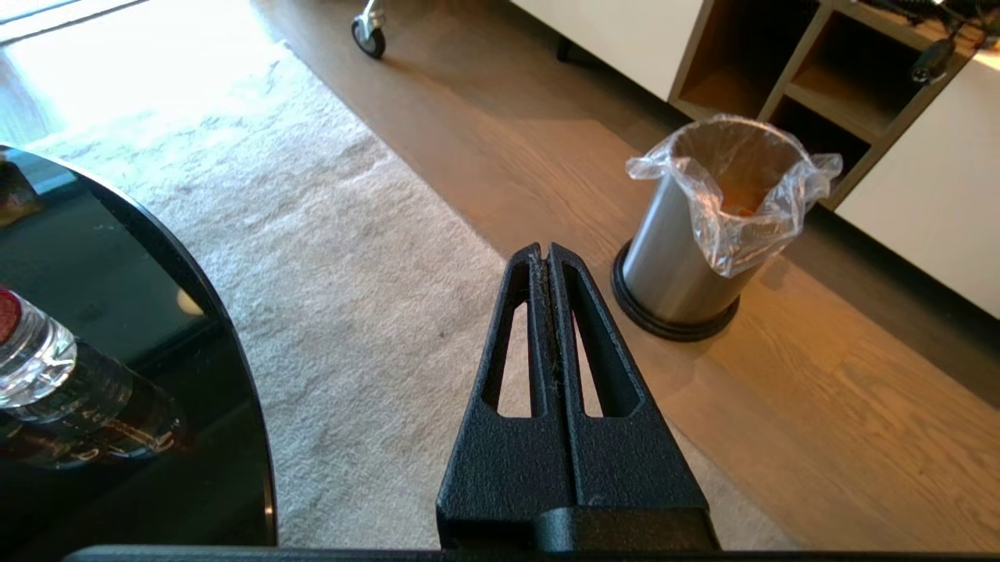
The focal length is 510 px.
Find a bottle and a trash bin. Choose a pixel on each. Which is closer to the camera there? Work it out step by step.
Bottle: pixel (74, 395), depth ≈ 34.9 cm
Trash bin: pixel (741, 176), depth ≈ 78.4 cm
Depths: 34.9 < 78.4
Answer: bottle
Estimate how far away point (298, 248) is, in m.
0.973
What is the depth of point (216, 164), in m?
1.089
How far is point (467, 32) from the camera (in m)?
1.370
